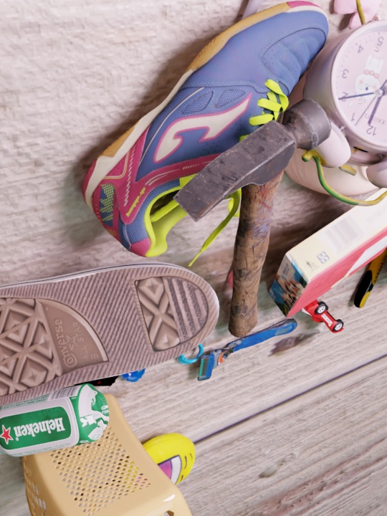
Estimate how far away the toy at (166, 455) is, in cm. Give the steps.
Edge pixels: (151, 437), (186, 477)
Physical size ≈ 6.2 cm
Size in the image = √((186 - 151)² + (477 - 437)²) = 53 px
Focal length ≈ 660 px
Depth = focal length · physical size / size in the image = 660 · 6.2 / 53 = 77.2 cm
